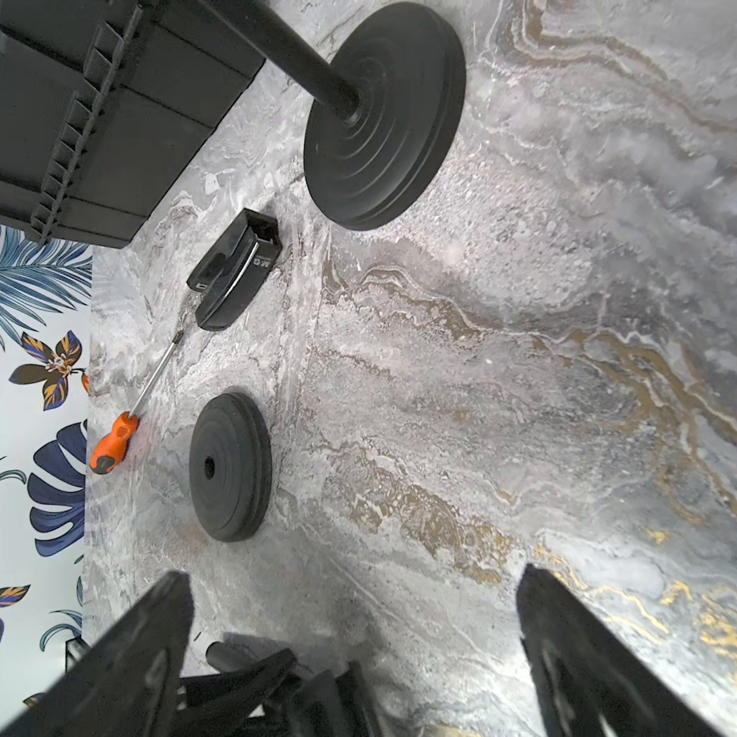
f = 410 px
Tell me how the hand must move, in its own frame, to be at the black stapler. Round it. Answer: Left by 10 cm; up by 0 cm; forward by 25 cm.
How far forward until the jaws are level with the smaller black disc located at (232, 441)? Round it. Answer: 19 cm.
Does the end effector need a leftward or rightward shift to align with the smaller black disc located at (232, 441)? Answer: Left.
